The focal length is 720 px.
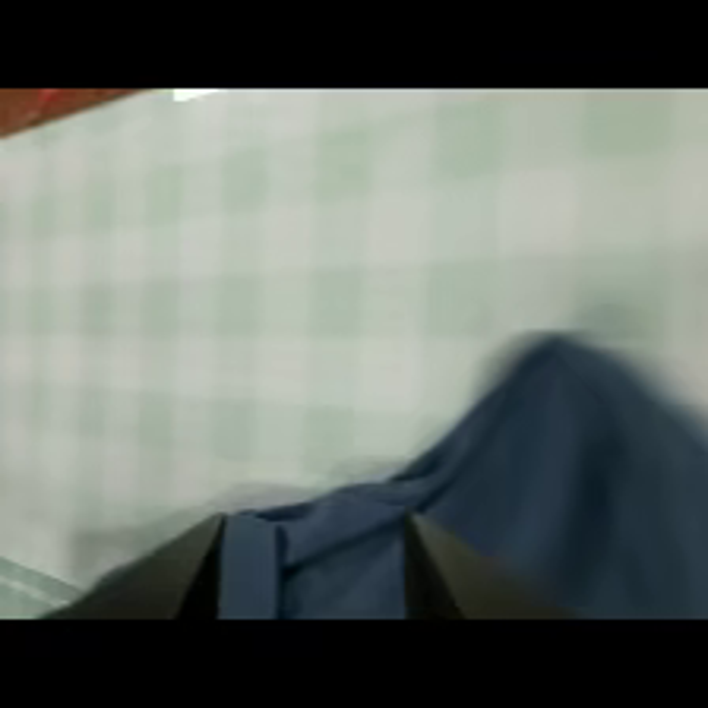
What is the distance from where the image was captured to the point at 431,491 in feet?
1.213

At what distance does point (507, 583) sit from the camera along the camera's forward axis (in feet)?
0.486

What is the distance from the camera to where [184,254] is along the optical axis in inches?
19.73

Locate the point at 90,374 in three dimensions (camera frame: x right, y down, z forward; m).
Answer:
(-0.170, -0.015, 0.568)

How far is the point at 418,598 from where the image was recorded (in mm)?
179

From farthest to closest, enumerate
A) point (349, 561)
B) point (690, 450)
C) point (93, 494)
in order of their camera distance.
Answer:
point (93, 494), point (349, 561), point (690, 450)

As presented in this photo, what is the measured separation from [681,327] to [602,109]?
0.106 m

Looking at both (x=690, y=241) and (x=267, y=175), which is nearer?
(x=690, y=241)

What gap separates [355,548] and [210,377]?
0.507 feet

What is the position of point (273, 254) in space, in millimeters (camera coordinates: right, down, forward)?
(-21, -86, 448)

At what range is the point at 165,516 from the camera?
1.662 ft

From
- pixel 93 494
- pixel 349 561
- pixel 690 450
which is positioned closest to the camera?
pixel 690 450

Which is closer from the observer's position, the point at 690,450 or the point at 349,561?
the point at 690,450

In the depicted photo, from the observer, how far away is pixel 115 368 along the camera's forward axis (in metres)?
0.547

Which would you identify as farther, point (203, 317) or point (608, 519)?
point (203, 317)

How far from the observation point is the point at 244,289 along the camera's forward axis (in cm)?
46.3

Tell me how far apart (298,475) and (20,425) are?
0.316 metres

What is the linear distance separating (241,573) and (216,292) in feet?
0.599

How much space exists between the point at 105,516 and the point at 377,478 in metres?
0.253

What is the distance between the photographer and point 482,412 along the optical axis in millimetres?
354

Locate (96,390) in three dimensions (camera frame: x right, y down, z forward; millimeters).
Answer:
(-164, -2, 562)

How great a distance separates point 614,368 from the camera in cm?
31.6

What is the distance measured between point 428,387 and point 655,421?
0.362 ft
